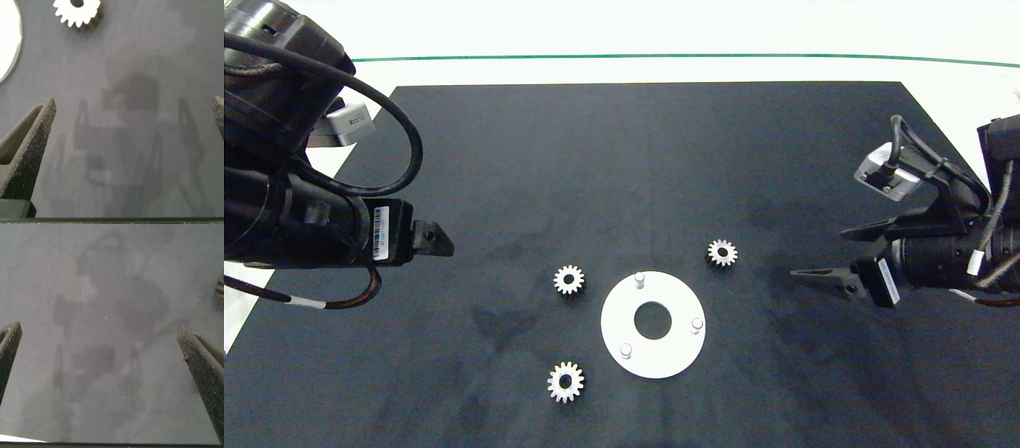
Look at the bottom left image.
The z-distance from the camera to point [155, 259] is 25.0 cm.
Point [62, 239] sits 23.7 cm from the camera.
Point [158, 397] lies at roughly 32.6 cm from the camera.
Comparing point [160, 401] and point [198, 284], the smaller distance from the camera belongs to point [198, 284].
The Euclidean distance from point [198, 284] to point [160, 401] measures 18.1 cm.
